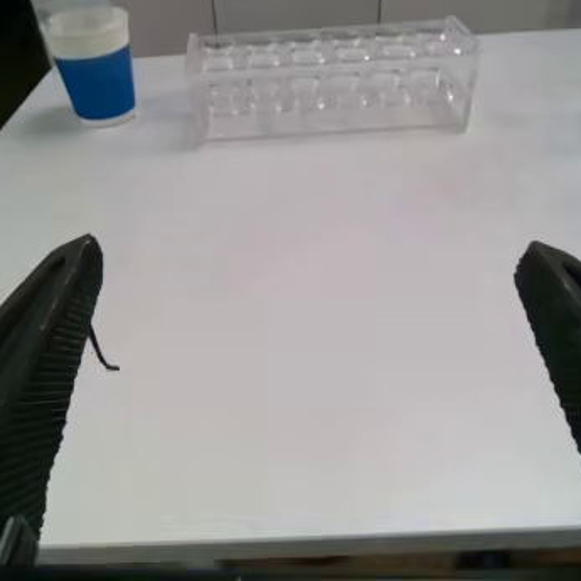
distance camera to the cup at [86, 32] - 46.3 cm
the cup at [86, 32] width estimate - 6.4 cm
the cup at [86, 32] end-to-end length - 10.1 cm
